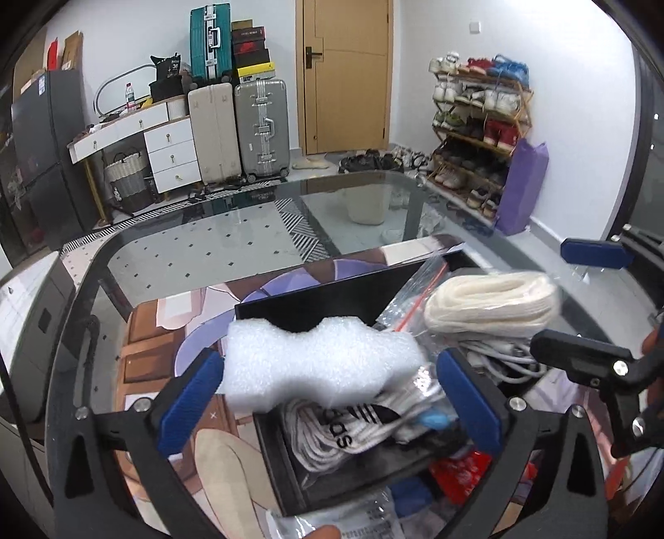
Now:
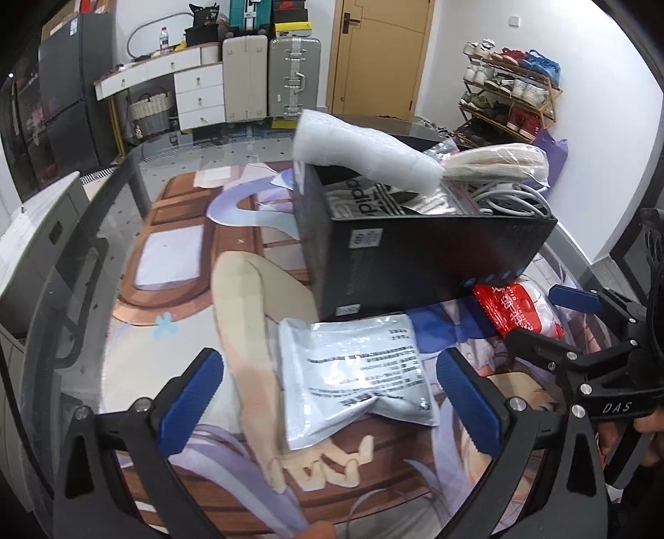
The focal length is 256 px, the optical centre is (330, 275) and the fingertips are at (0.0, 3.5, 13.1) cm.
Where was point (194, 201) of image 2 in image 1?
[160, 349]
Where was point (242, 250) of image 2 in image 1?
[216, 428]
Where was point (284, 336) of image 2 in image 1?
[271, 525]
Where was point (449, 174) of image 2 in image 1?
[436, 330]
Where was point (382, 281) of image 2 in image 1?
[355, 481]
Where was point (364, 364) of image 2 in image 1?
out of view
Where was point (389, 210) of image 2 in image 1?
[363, 415]
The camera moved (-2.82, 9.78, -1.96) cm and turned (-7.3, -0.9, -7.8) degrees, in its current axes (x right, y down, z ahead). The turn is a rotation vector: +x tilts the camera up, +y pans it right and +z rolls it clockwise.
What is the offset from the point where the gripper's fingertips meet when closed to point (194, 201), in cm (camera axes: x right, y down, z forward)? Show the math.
Match in image 1: (160, 349)
Lens distortion: too large to triangulate
Estimated depth: about 21.9 cm
Right of the camera: about -13.5 cm
Down from the camera: about -7.4 cm
From the fingertips = (right, down, depth) - fingertips = (-13.5, -7.4, 21.9) - (0.0, 3.5, 13.1) = (-13.5, -10.9, 8.8) cm
Would closing now pinch that exact spot? no
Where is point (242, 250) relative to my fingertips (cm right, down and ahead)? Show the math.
Match in image 1: (216, 428)
Lens distortion: too large to triangulate
Estimated depth: about 18.0 cm
Right of the camera: about -6.5 cm
Down from the camera: about -1.8 cm
From the fingertips = (right, down, depth) - fingertips = (-6.5, -1.8, 18.0) - (0.0, 3.5, 13.1) = (-6.5, -5.3, 4.9) cm
Would closing now pinch that exact spot? no
